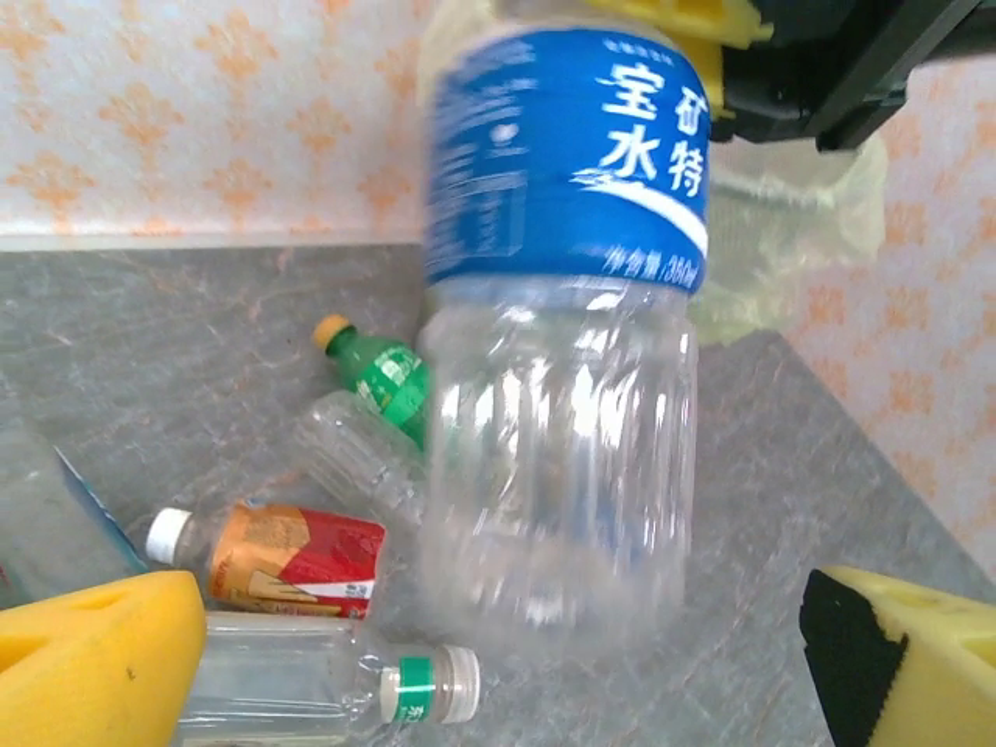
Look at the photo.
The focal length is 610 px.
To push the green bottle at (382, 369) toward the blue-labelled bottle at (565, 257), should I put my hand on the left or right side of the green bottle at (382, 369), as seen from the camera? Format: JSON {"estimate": "left"}
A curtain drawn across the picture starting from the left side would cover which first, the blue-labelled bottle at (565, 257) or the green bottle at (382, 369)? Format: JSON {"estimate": "the green bottle"}
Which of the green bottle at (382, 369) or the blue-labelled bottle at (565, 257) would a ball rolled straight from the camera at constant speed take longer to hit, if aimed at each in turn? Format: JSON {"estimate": "the green bottle"}
